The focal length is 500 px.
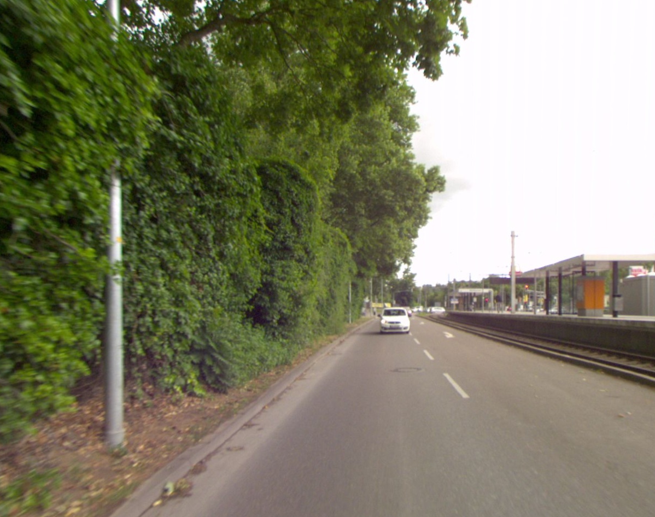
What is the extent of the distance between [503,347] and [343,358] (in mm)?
6345

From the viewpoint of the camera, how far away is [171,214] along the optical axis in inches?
280

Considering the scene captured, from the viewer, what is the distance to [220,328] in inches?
324

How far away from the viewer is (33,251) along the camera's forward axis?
4150 mm

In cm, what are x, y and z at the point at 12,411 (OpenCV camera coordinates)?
(-235, 118, 397)

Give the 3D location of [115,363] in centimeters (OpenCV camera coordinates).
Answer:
(-224, 115, 555)

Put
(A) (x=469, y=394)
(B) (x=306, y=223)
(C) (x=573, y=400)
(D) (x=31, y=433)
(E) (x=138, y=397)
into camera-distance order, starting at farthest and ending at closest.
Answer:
1. (B) (x=306, y=223)
2. (A) (x=469, y=394)
3. (C) (x=573, y=400)
4. (E) (x=138, y=397)
5. (D) (x=31, y=433)

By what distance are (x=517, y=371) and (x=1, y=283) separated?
10.6 m

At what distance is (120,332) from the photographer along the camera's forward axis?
5.37 m

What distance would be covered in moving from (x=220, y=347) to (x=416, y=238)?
161 ft

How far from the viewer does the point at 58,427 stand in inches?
154

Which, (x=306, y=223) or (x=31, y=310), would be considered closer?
(x=31, y=310)

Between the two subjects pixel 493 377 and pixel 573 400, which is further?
pixel 493 377

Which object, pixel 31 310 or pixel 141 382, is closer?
pixel 31 310

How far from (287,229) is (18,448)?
9072 mm

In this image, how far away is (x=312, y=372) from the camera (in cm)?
1266

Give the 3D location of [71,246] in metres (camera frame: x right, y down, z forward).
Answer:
(-2.21, -0.08, 4.70)

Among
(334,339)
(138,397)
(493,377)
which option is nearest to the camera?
(138,397)

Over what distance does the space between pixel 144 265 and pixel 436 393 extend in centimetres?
567

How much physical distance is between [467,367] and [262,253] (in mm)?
5995

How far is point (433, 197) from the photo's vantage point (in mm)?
33581

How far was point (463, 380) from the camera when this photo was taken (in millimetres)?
10525

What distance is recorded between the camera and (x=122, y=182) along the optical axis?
4.96m
